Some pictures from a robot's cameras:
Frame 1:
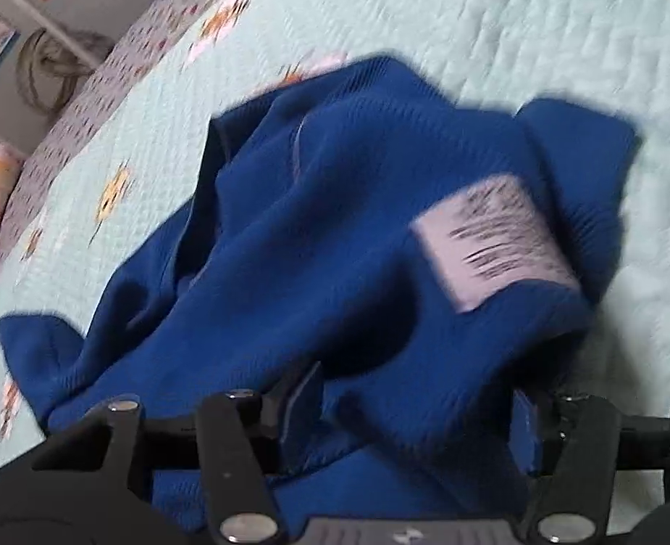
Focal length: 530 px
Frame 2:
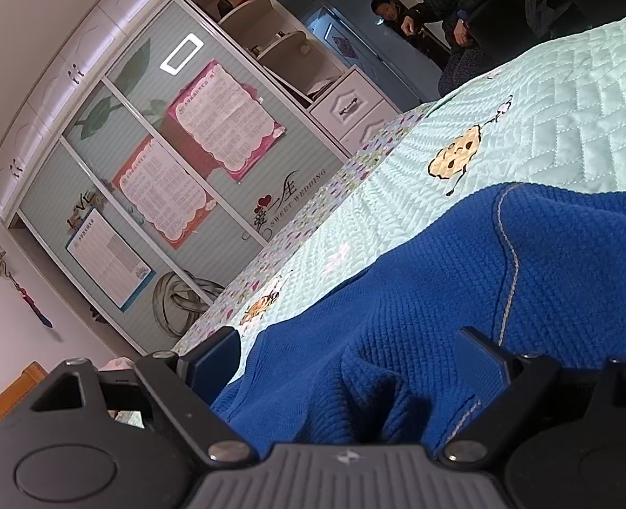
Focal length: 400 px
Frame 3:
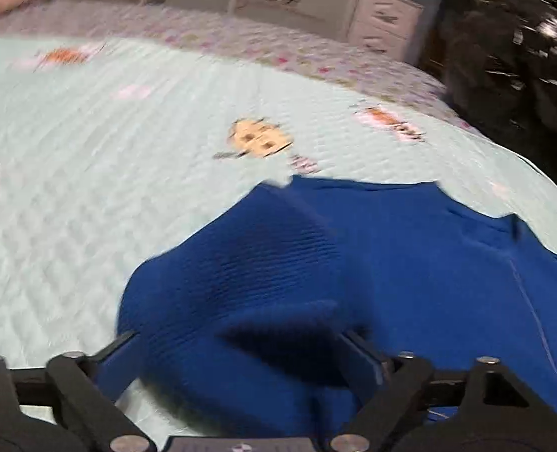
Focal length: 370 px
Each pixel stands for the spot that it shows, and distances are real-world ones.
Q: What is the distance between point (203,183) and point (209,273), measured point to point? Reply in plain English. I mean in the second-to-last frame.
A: Measured point to point, point (203,183) and point (209,273) are 0.567 metres apart.
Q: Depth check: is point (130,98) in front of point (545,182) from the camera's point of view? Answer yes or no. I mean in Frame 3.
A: yes
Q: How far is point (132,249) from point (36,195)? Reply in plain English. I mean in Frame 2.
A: The actual distance between point (132,249) and point (36,195) is close to 0.942 metres.
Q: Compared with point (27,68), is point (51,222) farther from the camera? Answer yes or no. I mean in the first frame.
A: no
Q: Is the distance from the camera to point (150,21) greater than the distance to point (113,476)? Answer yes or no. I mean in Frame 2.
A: yes
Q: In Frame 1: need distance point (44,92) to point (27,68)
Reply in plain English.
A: The real-world distance between point (44,92) and point (27,68) is approximately 0.160 metres.
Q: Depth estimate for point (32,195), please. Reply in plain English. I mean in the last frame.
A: The camera depth at point (32,195) is 0.241 metres.
